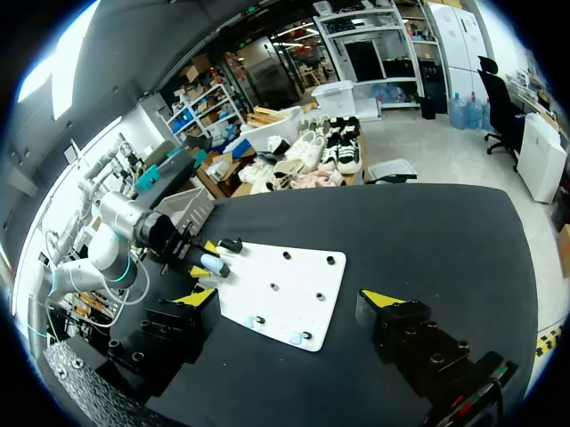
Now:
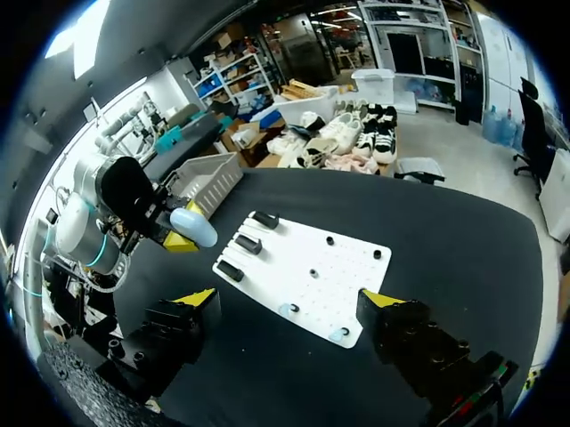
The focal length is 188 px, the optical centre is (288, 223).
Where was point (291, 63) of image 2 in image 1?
[257, 89]
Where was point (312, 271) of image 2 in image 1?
[272, 285]
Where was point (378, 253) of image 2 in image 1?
[330, 259]
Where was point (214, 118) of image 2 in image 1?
[188, 154]
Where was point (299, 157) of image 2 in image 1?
[268, 182]
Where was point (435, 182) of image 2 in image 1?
[407, 181]
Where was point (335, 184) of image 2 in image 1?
[292, 202]
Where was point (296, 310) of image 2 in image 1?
[261, 321]
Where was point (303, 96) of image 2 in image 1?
[268, 122]
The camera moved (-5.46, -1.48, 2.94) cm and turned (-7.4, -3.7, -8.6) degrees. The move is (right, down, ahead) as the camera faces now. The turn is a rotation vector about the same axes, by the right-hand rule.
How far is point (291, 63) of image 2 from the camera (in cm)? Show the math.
Match in image 1: (257, 89)
Lens distortion: too large to triangulate
Depth: about 271.7 cm
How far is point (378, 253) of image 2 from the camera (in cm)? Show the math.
Match in image 1: (330, 259)
Lens distortion: too large to triangulate
Depth: about 25.5 cm
